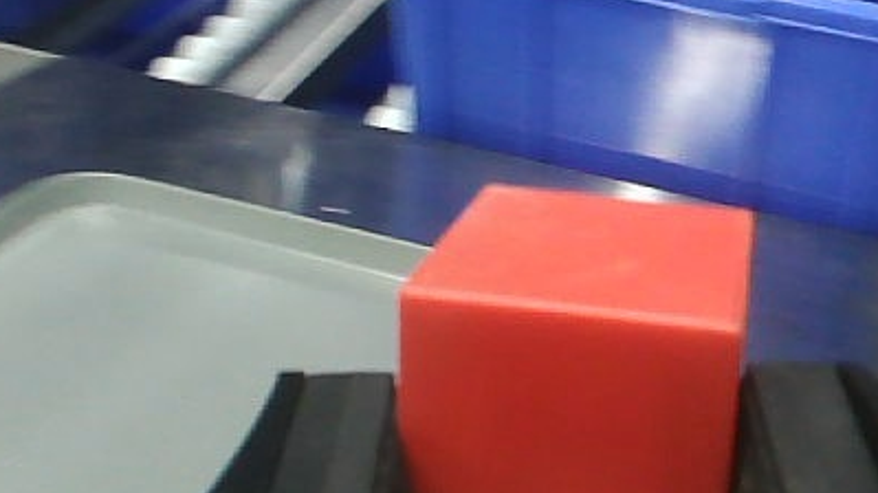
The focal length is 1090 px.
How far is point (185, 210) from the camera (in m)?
0.57
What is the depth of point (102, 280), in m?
0.52
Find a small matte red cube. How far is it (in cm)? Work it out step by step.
Position in the image: (579, 386)
Opposite edges: (398, 384), (737, 420)
Size in the image = √((737 - 398)² + (420 - 384)²) = 341 px
True size ≈ 3.4 cm
Distance from the camera = focal length · true size / size in the image = 1090 · 3.4 / 341 = 10.9 cm
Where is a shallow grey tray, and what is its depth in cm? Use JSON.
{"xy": [42, 386], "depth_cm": 45.4}
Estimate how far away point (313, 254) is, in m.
0.55
